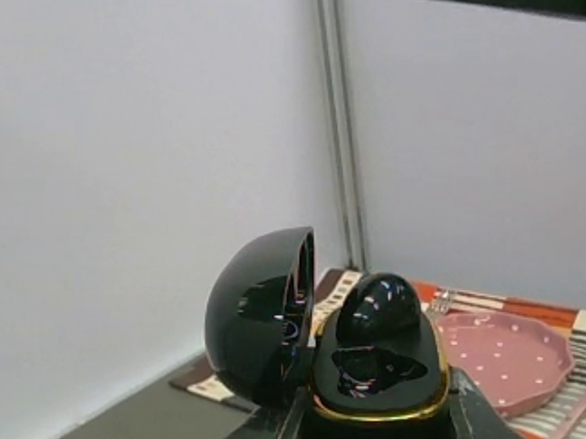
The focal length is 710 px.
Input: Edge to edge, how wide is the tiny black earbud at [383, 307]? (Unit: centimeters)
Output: 1.5
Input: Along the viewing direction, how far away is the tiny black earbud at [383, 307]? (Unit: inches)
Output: 5.3
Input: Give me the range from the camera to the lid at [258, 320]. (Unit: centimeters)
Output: 11.5
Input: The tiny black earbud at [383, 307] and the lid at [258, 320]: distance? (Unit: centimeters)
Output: 2.9
